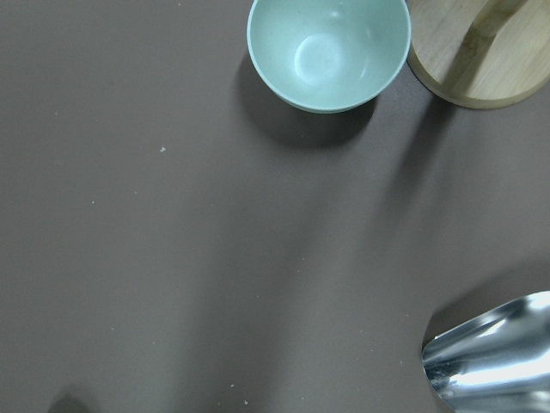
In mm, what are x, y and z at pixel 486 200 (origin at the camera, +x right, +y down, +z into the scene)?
(193, -4, 363)

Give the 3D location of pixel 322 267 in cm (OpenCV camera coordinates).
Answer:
(4.3, 5.7, 36.6)

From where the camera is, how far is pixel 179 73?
1.280 ft

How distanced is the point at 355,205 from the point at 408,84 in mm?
126

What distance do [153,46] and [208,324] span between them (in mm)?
276

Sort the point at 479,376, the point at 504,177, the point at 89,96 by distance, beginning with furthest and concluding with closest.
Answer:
the point at 89,96 → the point at 504,177 → the point at 479,376

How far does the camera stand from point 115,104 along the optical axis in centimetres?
39.1

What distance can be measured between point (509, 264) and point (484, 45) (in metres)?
0.202

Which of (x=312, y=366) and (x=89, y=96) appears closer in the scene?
(x=312, y=366)

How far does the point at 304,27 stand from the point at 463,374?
34.1cm

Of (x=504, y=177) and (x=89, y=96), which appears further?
(x=89, y=96)

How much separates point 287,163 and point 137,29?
20.2 cm

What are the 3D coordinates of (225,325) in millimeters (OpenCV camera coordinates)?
(-47, 111, 367)

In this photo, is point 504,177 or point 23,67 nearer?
point 504,177

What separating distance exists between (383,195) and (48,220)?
0.322 m

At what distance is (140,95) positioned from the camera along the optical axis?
39.0 centimetres

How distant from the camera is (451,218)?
14.31 inches

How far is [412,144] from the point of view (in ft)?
1.218

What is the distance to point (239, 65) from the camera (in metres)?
0.387

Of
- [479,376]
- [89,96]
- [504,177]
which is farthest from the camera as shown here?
[89,96]

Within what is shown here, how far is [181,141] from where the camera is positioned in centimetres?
38.4

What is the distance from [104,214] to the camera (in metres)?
0.382

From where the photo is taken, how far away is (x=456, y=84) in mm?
364
